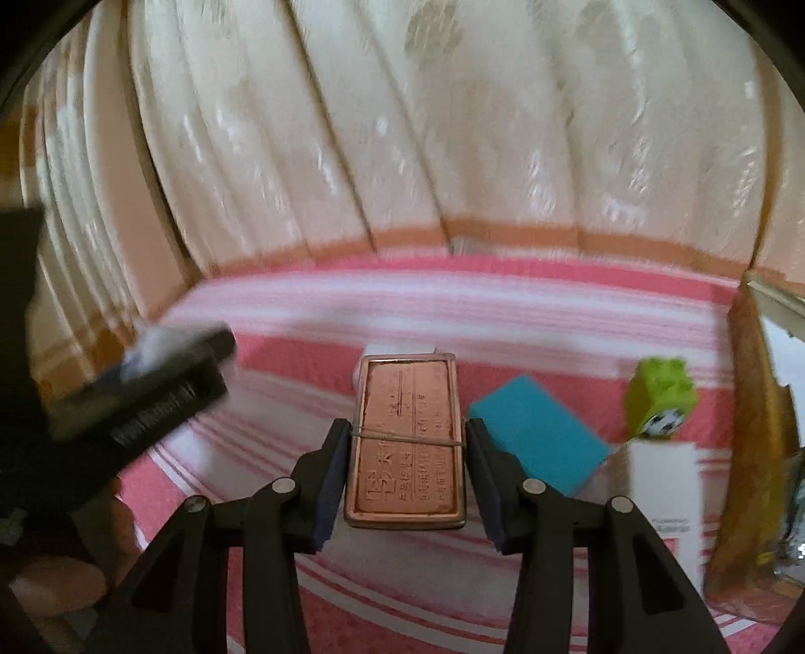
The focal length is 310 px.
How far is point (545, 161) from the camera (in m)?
0.238
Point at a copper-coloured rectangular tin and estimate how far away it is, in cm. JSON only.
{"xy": [406, 482], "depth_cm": 9.7}
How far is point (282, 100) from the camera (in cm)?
24.0
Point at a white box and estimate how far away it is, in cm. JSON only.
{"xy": [655, 473], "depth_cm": 9.6}
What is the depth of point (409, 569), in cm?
11.5
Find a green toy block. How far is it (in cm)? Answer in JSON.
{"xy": [660, 394], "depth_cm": 11.4}
